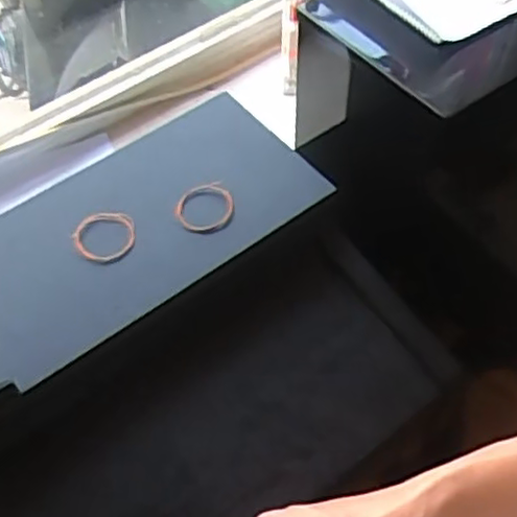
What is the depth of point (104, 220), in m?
0.691
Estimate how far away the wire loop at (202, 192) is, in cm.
71.0
